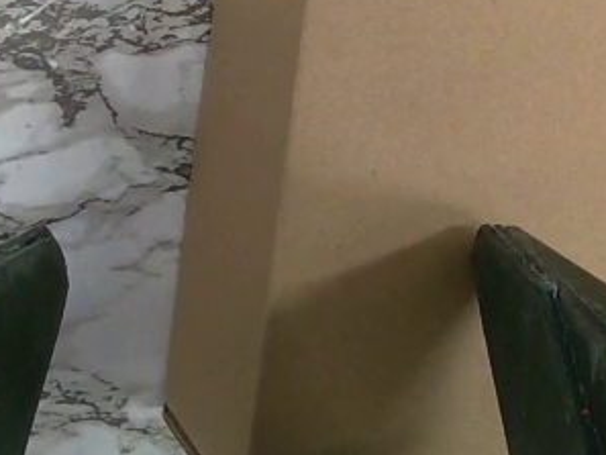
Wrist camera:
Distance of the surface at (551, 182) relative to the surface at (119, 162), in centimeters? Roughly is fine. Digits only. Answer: 10
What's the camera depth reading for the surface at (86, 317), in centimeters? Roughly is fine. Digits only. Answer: 19
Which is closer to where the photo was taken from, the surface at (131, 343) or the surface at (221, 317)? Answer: surface at (221, 317)
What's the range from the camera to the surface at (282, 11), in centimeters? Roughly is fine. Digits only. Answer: 15
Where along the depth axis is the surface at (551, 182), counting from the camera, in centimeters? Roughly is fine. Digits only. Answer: 16
